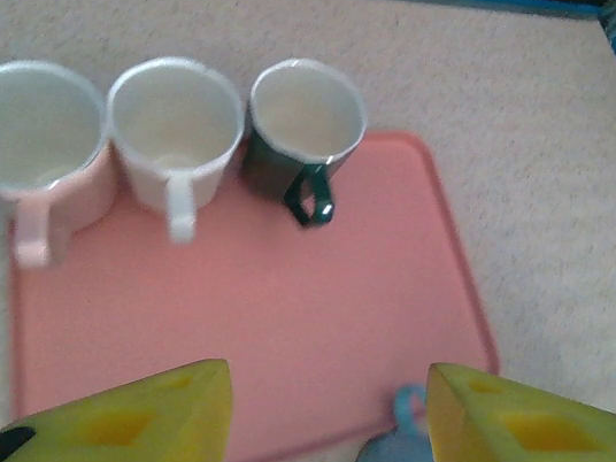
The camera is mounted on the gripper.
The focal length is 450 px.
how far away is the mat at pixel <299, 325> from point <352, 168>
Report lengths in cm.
It comes to 16.3 centimetres.
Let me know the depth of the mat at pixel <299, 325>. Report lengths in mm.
Maybe 372 millimetres.
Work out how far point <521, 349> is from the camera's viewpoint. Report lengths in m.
It's roughly 0.425 metres from the lens.
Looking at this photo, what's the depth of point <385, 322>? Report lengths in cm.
Around 39.4 centimetres.
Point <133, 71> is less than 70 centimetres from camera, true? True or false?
True
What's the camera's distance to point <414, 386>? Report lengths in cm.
Close to 35.0 centimetres.
